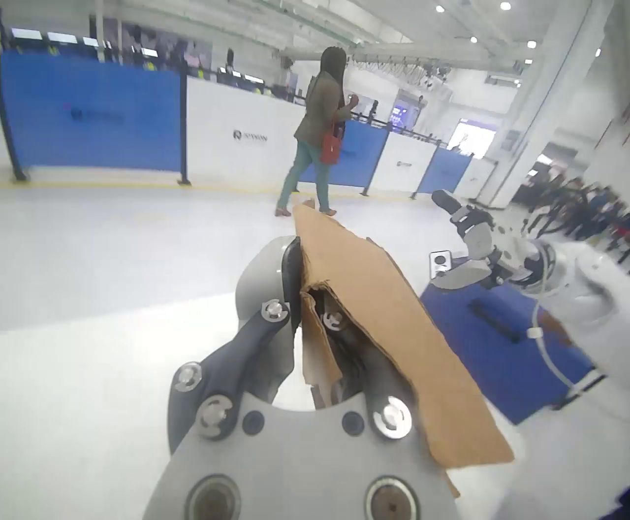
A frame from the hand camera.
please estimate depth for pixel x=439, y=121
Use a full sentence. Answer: The camera is separated from pixel x=439, y=121 by 588.6 centimeters.
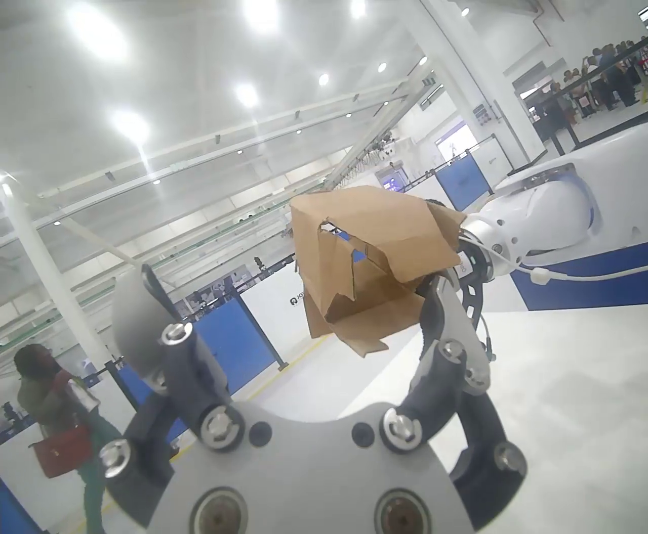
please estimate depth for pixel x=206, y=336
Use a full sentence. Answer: The camera is separated from pixel x=206, y=336 by 291.0 centimeters.
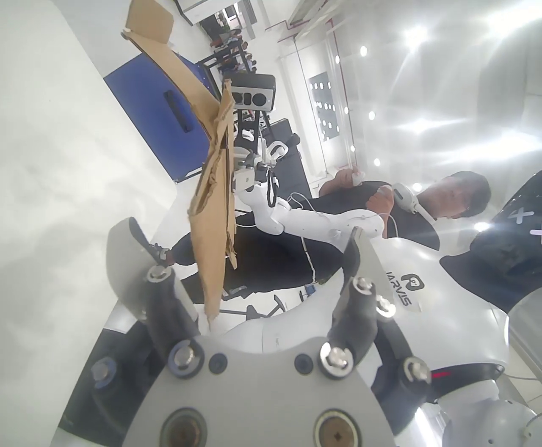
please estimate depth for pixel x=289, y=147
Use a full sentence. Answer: The camera is separated from pixel x=289, y=147 by 348.7 centimeters.
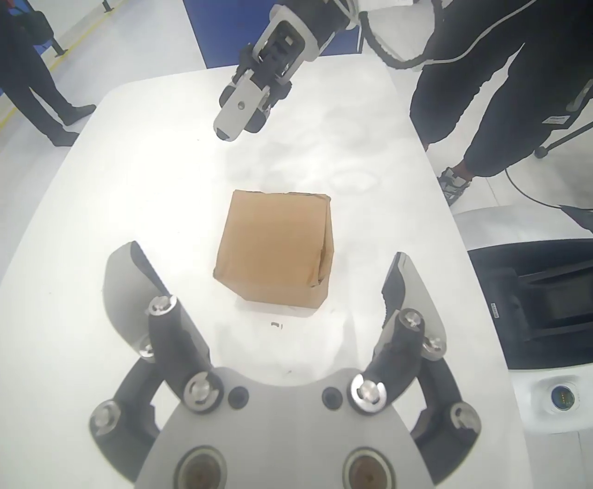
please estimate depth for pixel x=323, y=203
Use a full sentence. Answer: The camera is separated from pixel x=323, y=203 by 17.5 centimeters.
